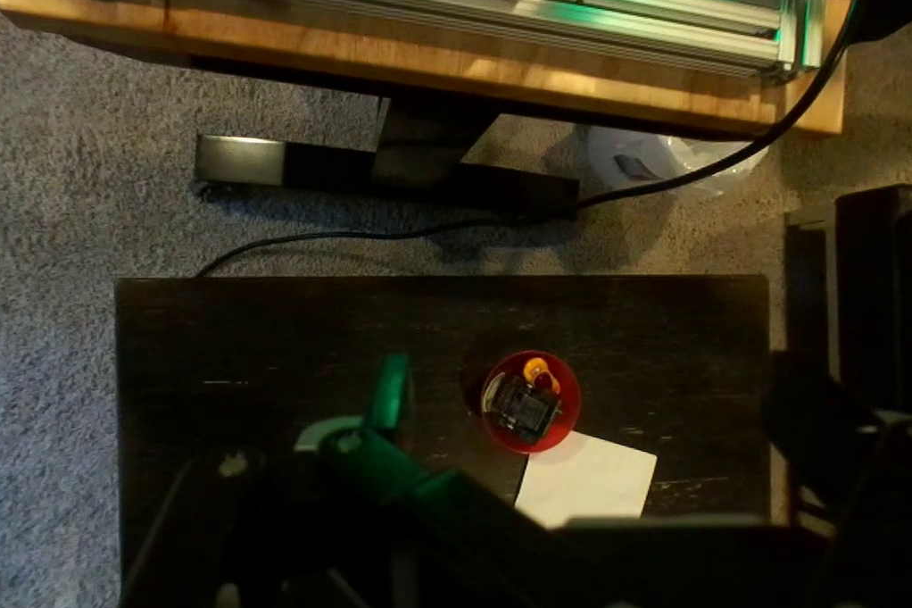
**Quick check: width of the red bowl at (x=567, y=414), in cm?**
Probably around 12 centimetres.

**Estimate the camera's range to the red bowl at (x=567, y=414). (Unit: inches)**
31 inches, roughly.

